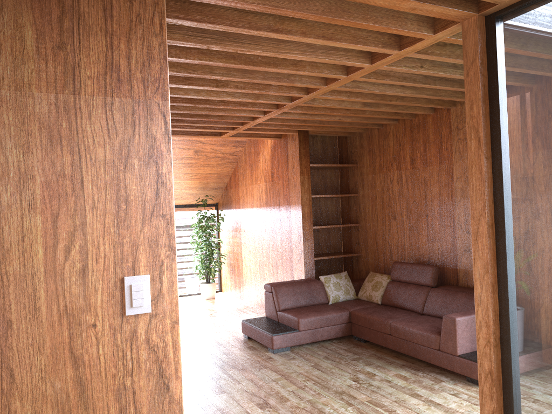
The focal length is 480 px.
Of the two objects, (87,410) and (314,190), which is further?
(314,190)

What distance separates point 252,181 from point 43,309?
5.61 metres

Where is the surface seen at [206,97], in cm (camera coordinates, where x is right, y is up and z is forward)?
(-61, 89, 379)

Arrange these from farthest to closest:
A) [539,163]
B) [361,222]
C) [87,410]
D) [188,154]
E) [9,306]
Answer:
[188,154], [361,222], [539,163], [87,410], [9,306]

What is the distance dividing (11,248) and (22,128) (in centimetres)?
36

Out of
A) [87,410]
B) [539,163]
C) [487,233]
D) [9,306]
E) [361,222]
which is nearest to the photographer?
[9,306]

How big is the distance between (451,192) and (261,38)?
277 cm

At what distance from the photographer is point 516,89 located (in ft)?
7.52

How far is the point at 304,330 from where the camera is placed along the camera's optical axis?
4.73 meters

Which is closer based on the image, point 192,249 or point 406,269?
point 406,269

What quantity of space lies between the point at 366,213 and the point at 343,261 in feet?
2.83

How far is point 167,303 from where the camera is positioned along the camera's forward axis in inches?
63.7

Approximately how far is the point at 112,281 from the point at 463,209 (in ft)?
12.5

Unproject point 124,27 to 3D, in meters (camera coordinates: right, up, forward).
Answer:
(-0.53, 0.60, 1.58)

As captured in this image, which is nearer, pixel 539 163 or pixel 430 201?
pixel 539 163

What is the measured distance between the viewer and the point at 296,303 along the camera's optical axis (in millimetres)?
5170

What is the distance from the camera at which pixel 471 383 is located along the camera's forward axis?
3.60 metres

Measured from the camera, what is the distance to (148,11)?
63.5 inches

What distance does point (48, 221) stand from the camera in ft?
4.79

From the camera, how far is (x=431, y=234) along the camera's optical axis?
499cm

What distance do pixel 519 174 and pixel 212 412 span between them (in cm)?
247

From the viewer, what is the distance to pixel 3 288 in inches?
55.2

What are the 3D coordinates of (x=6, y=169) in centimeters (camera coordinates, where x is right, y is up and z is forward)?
(-82, 12, 141)
